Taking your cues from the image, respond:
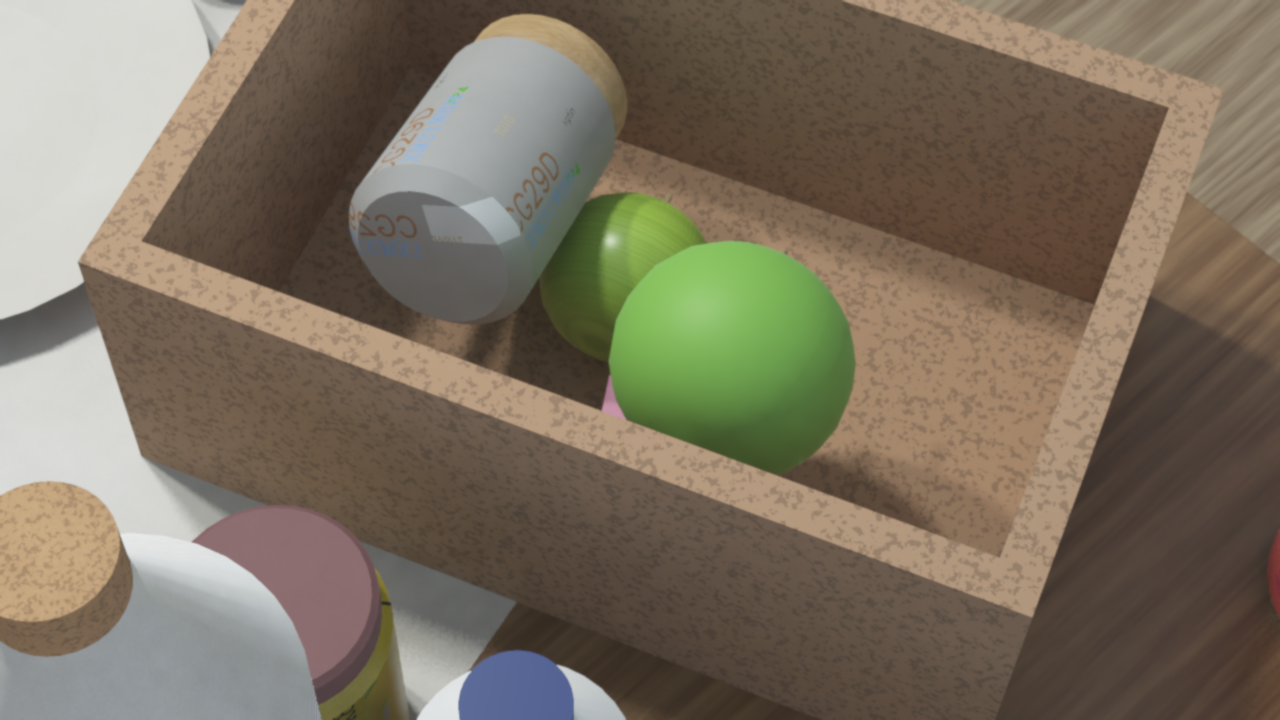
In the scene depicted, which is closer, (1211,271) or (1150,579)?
(1150,579)

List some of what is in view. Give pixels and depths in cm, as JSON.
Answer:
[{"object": "jar", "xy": [490, 170], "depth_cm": 75.3}]

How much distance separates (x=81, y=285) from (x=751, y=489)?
0.296m

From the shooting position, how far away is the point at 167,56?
0.898 m

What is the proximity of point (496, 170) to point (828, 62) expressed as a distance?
12.8 centimetres

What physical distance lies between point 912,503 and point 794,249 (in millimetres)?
110

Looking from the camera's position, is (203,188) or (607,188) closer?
(203,188)

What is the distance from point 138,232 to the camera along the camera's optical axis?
728 mm

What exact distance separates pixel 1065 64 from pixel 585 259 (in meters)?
0.168

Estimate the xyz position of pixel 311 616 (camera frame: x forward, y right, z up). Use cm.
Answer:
(68.0, -9.3, -7.2)

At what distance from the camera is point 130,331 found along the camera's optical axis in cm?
74.7

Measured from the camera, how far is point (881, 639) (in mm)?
714

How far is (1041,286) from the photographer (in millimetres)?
864

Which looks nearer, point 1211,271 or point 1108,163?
point 1108,163

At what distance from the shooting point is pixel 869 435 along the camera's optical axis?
32.70 inches

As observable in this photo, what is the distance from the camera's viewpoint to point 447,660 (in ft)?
2.583

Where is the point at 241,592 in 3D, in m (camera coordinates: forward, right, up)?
(0.526, -0.087, -0.051)

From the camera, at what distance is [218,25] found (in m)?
0.923
